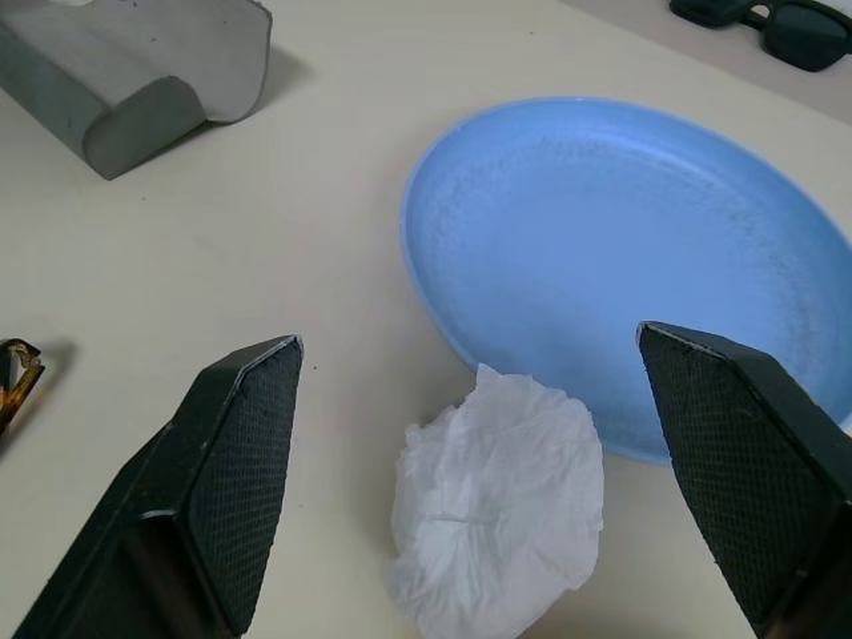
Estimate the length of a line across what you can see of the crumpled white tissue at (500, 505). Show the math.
True size ~ 5.1 cm
Edge pixels: (396, 495), (602, 515)
Apparent size = sqrt((602 - 396)**2 + (515 - 495)**2) = 207 px
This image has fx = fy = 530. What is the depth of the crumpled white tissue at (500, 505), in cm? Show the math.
Distance from the camera = focal length * true size / apparent size = 530 * 5.1 / 207 = 13.1 cm
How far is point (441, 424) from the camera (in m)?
0.14
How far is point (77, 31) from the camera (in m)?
0.30
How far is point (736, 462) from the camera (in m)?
0.07
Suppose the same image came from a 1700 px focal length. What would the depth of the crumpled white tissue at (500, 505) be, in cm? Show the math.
Distance from the camera = focal length * true size / apparent size = 1700 * 5.1 / 207 = 41.9 cm
